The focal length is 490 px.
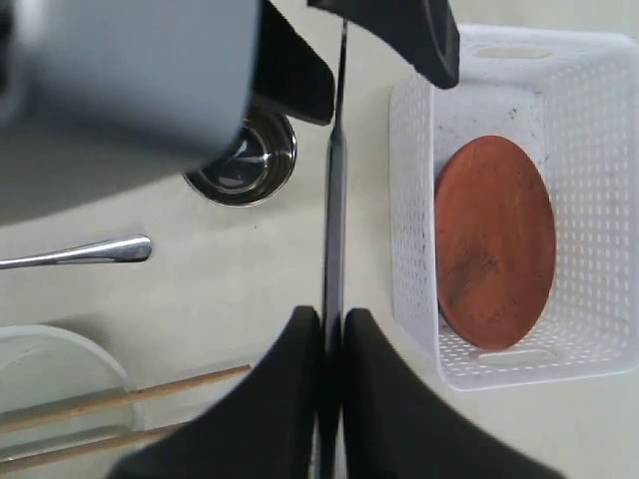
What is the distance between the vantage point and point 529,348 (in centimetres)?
34.9

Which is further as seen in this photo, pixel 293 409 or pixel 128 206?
pixel 128 206

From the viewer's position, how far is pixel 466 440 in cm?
6.3

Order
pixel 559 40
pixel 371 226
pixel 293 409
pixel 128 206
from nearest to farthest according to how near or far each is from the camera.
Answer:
pixel 293 409 → pixel 559 40 → pixel 128 206 → pixel 371 226

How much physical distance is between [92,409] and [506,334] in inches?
10.60

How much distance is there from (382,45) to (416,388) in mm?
330

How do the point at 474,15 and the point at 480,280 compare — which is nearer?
the point at 480,280

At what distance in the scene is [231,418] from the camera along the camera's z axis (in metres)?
0.067

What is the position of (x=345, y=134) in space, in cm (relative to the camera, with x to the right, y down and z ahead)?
(2.0, -6.4, 36.6)

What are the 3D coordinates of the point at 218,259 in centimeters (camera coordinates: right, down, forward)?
(-7.1, 2.9, 34.7)

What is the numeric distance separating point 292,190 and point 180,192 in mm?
78

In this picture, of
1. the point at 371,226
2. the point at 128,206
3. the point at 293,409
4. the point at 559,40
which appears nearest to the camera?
the point at 293,409

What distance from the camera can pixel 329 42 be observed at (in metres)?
0.361

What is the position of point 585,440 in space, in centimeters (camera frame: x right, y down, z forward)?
(22.2, 18.4, 41.2)

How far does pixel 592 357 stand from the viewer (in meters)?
0.329

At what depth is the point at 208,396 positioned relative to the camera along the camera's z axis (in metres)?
0.348

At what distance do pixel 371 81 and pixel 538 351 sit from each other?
22.6 centimetres

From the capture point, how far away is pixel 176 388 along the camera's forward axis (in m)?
0.286

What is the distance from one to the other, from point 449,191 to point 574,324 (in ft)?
0.487

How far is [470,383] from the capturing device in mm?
299

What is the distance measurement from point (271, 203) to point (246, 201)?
80mm

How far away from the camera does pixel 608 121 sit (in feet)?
1.065

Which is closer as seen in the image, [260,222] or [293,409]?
[293,409]
